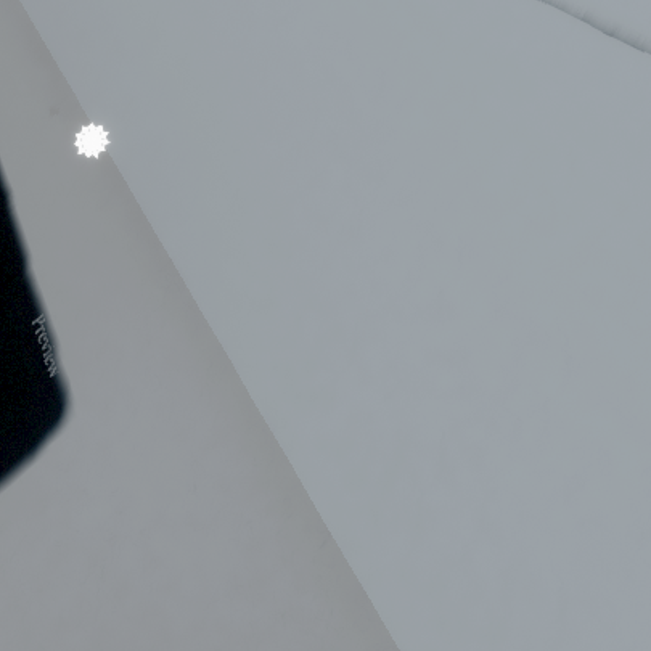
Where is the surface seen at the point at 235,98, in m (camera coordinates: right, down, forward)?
(-0.62, -1.54, 3.35)

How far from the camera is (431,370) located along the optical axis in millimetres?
2368

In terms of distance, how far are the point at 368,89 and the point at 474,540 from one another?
2395mm

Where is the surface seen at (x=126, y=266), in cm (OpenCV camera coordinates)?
(-159, -48, 392)

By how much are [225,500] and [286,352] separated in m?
1.05

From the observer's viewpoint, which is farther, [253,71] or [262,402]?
[253,71]

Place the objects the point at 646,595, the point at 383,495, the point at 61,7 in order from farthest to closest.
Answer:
the point at 61,7 > the point at 383,495 > the point at 646,595

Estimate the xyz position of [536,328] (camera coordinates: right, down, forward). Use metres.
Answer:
(0.88, 0.00, 2.27)

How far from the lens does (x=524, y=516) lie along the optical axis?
82.0 inches

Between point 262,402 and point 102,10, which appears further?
point 102,10

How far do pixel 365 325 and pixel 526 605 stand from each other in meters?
1.26

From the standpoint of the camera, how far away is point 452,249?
2.51 m

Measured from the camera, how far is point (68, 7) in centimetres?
461

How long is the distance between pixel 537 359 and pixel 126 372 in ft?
8.79

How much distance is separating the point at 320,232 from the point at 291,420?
102cm

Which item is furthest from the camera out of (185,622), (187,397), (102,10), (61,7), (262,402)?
(61,7)

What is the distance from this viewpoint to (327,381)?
99.3 inches

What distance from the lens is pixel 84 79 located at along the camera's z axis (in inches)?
162

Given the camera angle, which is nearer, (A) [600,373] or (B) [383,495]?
(A) [600,373]

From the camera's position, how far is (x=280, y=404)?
258cm

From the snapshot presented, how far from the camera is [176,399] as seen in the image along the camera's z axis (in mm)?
3367

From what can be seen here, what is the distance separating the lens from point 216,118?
3.38m

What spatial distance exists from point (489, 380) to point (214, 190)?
199cm
